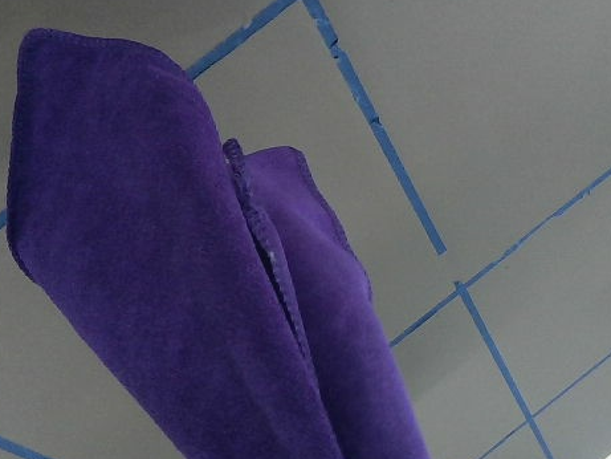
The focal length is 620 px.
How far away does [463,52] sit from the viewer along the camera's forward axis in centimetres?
49.4

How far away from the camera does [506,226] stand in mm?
652

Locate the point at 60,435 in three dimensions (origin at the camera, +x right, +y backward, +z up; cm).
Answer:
(-21.0, -52.7, -17.7)

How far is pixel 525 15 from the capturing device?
0.502 metres

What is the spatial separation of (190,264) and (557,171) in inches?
21.36

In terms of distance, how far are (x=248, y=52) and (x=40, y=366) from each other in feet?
0.944

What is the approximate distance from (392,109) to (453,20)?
0.264 ft

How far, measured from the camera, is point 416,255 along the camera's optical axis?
0.611 meters

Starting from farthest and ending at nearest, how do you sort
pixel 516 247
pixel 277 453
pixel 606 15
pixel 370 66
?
pixel 516 247
pixel 606 15
pixel 370 66
pixel 277 453

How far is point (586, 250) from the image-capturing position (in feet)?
2.478

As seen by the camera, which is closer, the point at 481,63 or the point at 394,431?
the point at 394,431

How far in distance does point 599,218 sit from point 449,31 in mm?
370

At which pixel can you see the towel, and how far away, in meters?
[218, 352], 0.178 meters

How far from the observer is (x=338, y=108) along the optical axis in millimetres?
469

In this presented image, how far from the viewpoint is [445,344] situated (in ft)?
2.380

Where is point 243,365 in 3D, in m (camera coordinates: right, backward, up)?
(-0.018, -0.174, -0.038)

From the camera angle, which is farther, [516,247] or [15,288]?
[516,247]

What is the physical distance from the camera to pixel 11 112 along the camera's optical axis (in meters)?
0.362
